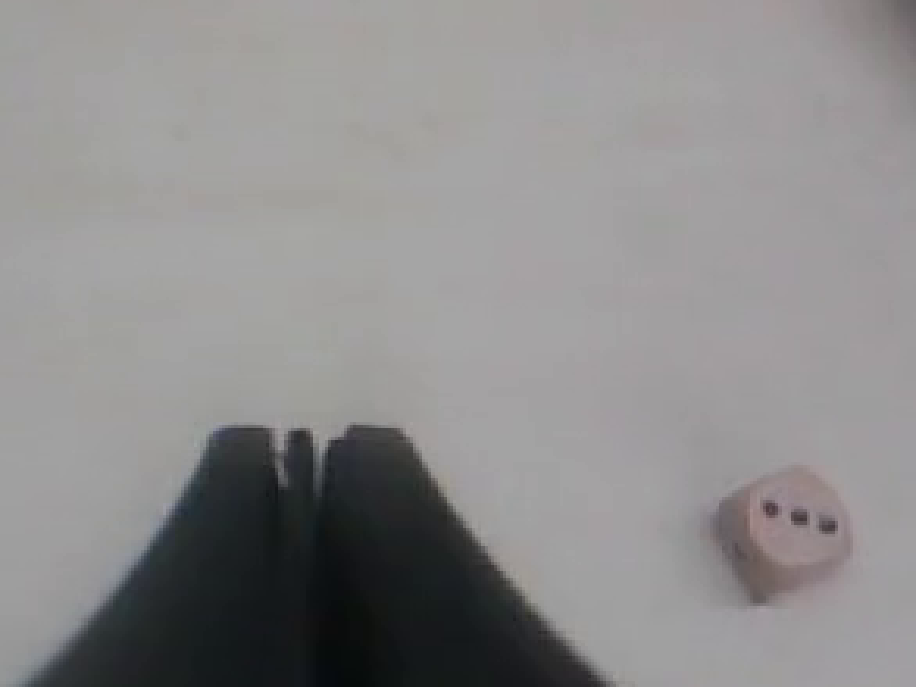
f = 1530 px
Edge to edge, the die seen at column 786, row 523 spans four centimetres.
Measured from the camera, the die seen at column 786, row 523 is forty-five centimetres away.
